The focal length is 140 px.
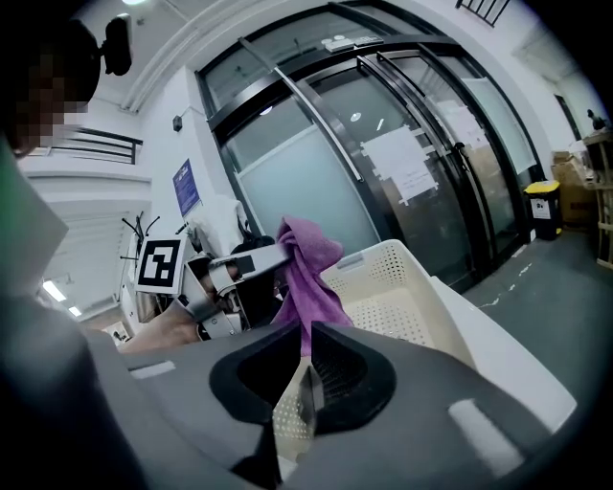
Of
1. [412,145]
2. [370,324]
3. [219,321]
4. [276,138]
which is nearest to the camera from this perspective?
[219,321]

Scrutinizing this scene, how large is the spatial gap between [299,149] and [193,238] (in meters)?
1.07

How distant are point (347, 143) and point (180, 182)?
147.2cm

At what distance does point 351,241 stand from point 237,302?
1077 millimetres

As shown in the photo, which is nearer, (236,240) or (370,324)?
(370,324)

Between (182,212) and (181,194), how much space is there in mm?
170

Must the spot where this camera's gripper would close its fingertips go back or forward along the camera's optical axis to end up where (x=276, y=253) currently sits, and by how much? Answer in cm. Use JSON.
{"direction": "forward", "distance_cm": 6.5}

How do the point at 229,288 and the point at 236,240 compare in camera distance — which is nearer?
the point at 229,288

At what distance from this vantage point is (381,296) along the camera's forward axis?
0.35 meters

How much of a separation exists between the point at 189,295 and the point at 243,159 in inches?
62.03

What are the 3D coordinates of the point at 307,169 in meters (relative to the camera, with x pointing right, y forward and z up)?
(0.015, 1.120, 0.657)

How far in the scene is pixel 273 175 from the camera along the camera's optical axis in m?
1.19

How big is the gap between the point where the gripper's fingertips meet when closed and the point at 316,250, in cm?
8.4

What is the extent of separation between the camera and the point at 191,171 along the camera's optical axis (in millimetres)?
968

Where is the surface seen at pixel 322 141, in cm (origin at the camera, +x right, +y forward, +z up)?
(13.6, 105.2, 90.5)

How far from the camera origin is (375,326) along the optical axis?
0.29m

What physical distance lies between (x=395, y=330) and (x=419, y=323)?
51mm

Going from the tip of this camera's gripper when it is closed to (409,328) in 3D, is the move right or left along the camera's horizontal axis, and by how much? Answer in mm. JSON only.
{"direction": "right", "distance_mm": 216}

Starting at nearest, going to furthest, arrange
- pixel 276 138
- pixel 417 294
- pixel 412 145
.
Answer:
pixel 417 294 < pixel 412 145 < pixel 276 138

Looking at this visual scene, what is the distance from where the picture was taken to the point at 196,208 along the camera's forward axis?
989mm

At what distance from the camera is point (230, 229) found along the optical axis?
75.1 centimetres

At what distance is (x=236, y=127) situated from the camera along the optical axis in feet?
4.04

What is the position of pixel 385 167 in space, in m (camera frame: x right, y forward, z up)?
(0.607, 0.945, 0.627)

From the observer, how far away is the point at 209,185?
0.94 meters

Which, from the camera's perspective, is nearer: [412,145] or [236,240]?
[236,240]

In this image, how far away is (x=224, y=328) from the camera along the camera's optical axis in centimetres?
12.9

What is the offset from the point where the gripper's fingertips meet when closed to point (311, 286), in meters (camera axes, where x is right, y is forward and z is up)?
(0.013, 0.057, 0.009)
